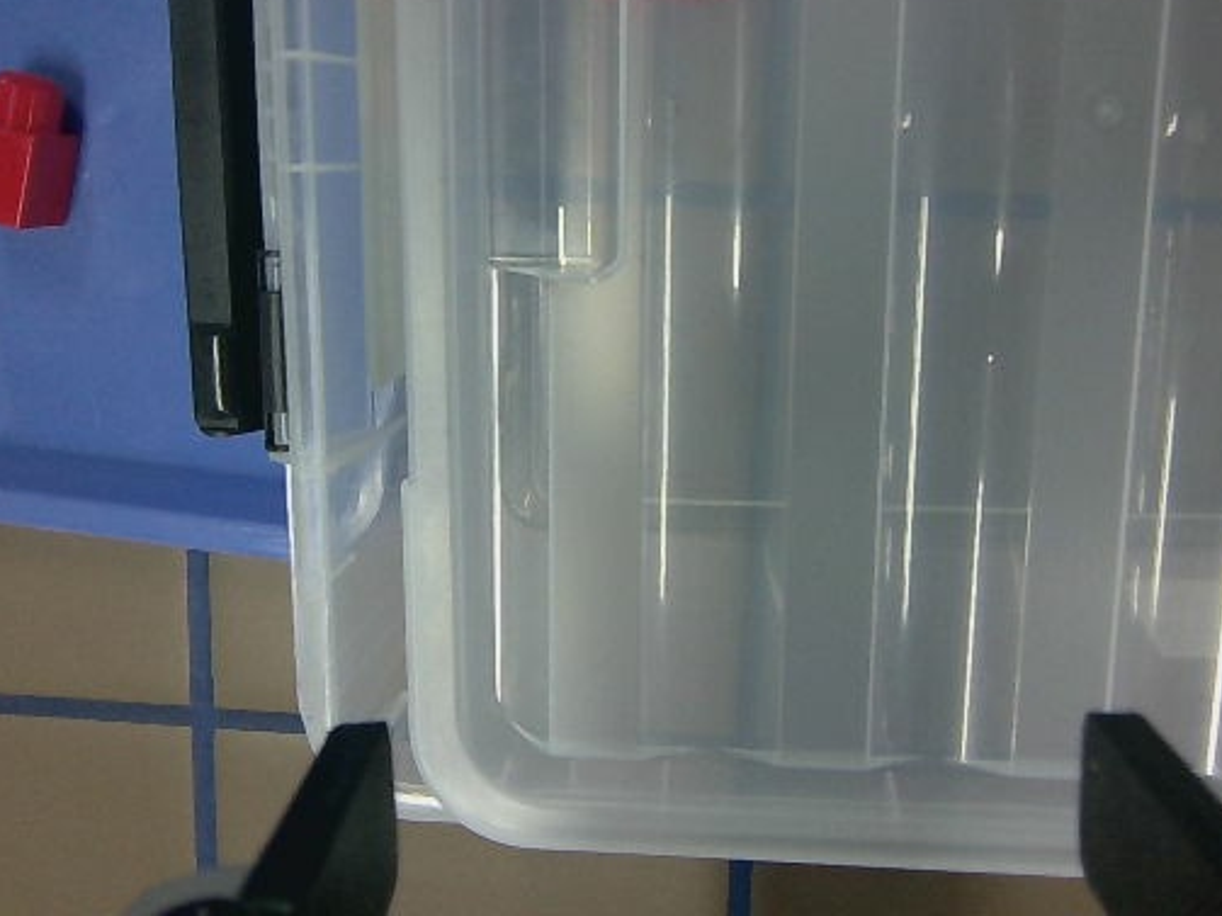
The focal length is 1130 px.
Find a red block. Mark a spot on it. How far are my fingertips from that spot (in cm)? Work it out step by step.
Where the fingertips would meet: pixel (730, 741), depth ≈ 16.0 cm
Red block: pixel (13, 164), depth ≈ 42.9 cm
Forward = object depth − fingertip depth = 42.9 − 16.0 = 26.9 cm
Right of the fingertips ≈ -25.2 cm
Down from the fingertips ≈ -12.4 cm
Straight-line distance = √(forward² + right² + down²) = √(26.9² + (-25.2)² + (-12.4)²) = 38.9 cm
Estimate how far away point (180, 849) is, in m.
0.512
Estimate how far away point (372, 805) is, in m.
0.136
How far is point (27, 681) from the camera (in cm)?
50.2
